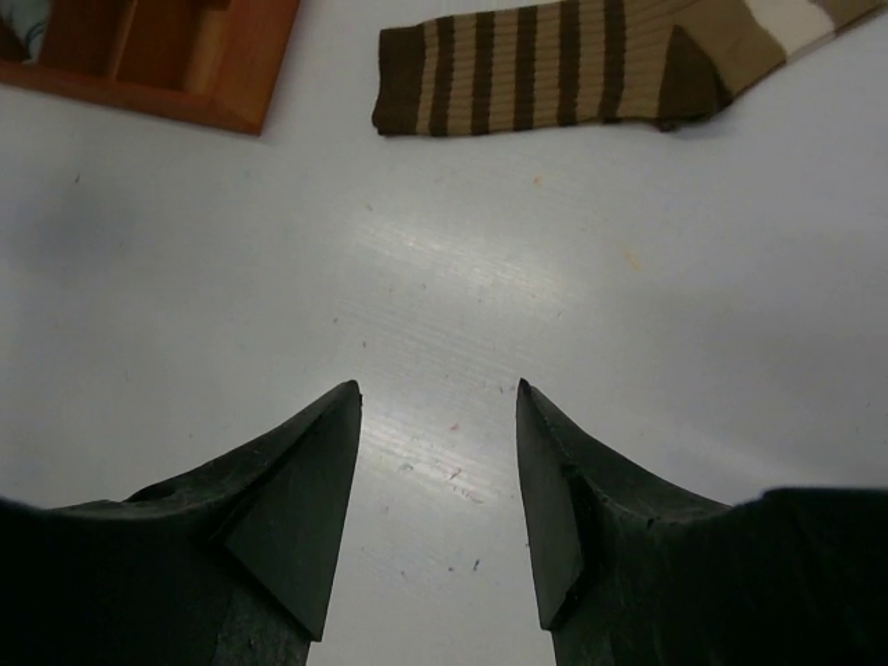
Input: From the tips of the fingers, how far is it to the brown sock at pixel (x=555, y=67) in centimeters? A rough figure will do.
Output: 24
